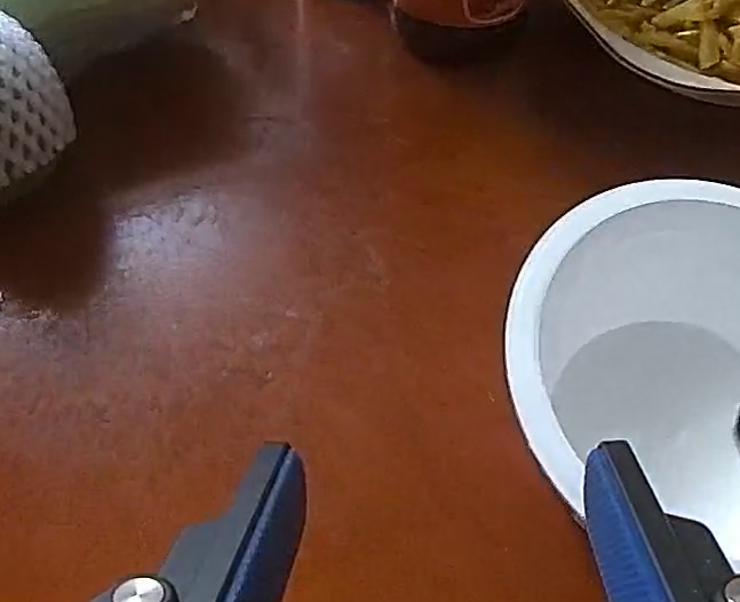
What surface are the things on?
A shiny reddish-brown tabletop
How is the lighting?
Light reflects off the glossy surface at left, with dark shadows nearby.
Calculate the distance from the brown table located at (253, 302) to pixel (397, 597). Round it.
approx. 10 centimeters
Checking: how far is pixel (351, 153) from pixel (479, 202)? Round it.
approx. 5 centimeters
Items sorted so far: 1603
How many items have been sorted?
1603 items
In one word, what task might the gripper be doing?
Grasping
